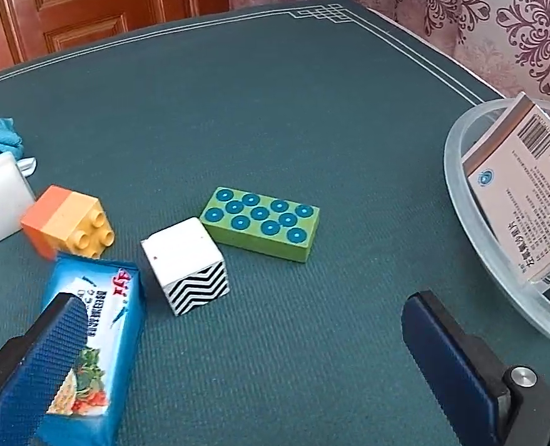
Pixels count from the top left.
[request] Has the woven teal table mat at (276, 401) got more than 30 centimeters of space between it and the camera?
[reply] no
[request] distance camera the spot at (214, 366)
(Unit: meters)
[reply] About 0.164 meters.
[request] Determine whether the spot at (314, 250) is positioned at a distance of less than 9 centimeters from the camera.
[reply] no
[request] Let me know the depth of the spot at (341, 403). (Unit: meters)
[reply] The camera is 0.151 meters from the spot at (341, 403).
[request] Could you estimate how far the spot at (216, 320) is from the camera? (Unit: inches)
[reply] Its depth is about 7.1 inches.
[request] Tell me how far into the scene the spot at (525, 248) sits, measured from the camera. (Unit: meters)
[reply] Looks like 0.156 meters.
